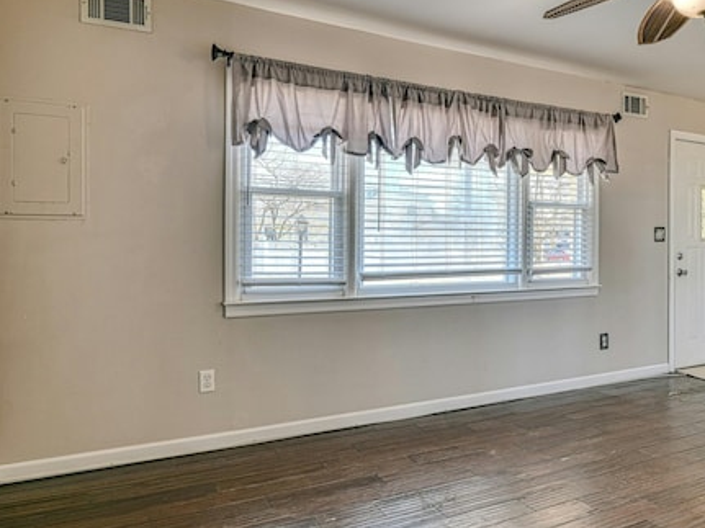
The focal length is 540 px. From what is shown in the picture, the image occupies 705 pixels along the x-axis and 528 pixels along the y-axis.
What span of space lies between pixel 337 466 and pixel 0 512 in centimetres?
147

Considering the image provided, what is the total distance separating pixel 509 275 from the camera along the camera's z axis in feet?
13.2

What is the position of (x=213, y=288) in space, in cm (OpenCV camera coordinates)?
(-77, 14, 319)

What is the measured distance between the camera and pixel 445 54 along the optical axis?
12.1 ft

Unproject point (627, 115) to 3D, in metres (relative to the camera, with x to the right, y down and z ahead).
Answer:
(2.32, -1.26, 4.34)

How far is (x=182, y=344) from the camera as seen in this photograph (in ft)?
10.3

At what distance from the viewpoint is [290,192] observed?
3333 mm

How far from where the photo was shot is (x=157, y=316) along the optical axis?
3.09 metres

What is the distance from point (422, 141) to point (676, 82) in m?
2.39

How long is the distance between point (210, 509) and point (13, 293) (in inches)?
55.8

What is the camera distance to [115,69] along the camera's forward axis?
2.99 metres

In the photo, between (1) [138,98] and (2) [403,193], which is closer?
(1) [138,98]

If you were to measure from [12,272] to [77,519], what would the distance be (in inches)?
47.3

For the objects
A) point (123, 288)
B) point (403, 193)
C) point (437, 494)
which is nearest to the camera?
point (437, 494)

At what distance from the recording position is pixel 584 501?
2.39 m

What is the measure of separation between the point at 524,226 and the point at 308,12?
210 centimetres

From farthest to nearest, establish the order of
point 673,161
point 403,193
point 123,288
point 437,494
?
point 673,161
point 403,193
point 123,288
point 437,494

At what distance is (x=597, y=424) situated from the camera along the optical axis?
339 cm

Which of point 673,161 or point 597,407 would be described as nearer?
point 597,407

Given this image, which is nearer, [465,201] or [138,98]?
[138,98]

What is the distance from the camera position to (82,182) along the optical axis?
2.94 m

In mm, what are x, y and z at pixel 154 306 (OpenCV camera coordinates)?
(-1048, 229, 3080)

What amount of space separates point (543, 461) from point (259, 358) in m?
1.72
